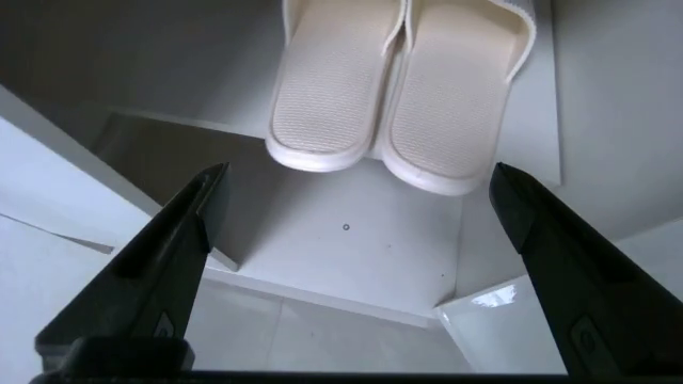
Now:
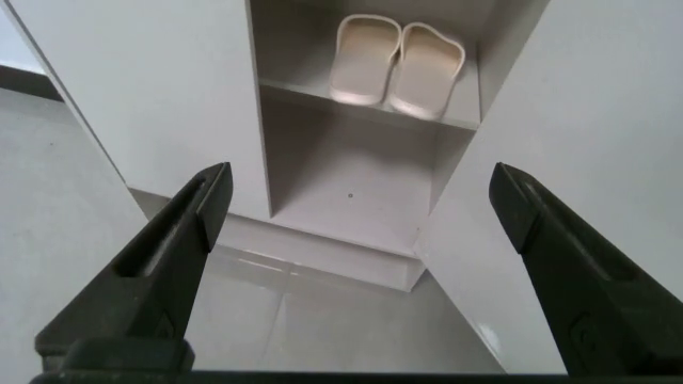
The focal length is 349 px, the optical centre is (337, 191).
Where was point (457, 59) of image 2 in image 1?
[517, 34]
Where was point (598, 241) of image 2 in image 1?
on the gripper
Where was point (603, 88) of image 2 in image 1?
out of view
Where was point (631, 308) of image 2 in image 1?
on the gripper
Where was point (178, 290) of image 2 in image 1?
on the gripper
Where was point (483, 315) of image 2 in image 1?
out of view
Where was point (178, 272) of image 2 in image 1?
on the gripper
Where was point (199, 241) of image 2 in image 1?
on the gripper
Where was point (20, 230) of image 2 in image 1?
out of view
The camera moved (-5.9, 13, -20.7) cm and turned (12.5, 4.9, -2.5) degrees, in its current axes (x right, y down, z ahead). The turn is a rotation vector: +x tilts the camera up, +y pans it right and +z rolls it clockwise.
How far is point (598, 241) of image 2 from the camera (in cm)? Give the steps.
Match in image 1: it moves with the camera, so can't triangulate
Depth ≈ 8.7 cm
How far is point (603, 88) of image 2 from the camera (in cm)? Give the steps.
Match in image 1: out of view, so can't triangulate
Depth ≈ 24.1 cm
